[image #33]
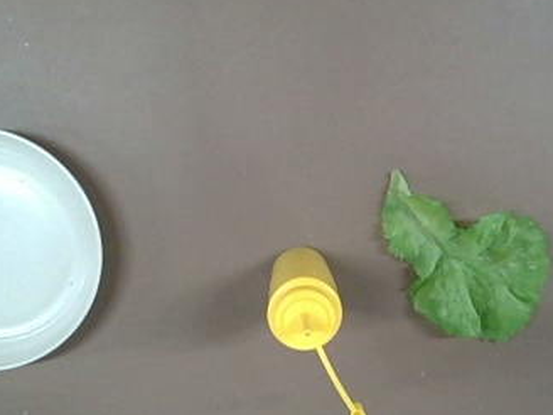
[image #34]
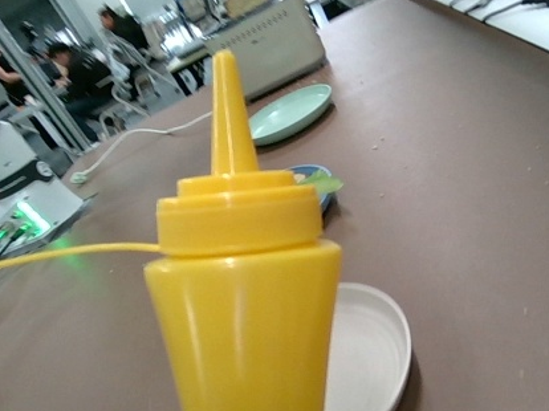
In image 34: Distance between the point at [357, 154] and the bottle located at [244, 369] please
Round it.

The bottle located at [244, 369] lies at a distance from the point at [357, 154] of about 0.67 m.

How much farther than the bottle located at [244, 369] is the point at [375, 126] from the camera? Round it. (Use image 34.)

With the bottle located at [244, 369] set to zero depth, the point at [375, 126] sits at 0.70 m.

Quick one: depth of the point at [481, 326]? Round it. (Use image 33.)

Relative to the camera, the point at [481, 326] sits at a depth of 0.54 m.

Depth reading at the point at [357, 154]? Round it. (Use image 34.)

The distance from the camera to the point at [357, 154] is 0.74 m.

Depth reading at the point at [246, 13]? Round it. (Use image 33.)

Looking through the camera, the point at [246, 13] is about 0.53 m away.

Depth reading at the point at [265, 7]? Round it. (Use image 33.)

The range from the camera to the point at [265, 7] is 0.53 m.

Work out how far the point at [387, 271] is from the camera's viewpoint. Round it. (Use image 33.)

The point at [387, 271] has a depth from the camera of 0.55 m.

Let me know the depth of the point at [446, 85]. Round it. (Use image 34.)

The image puts the point at [446, 85] at a depth of 0.80 m.

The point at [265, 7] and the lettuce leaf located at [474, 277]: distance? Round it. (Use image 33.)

The distance separating the point at [265, 7] and the lettuce leaf located at [474, 277] is roughly 0.28 m.

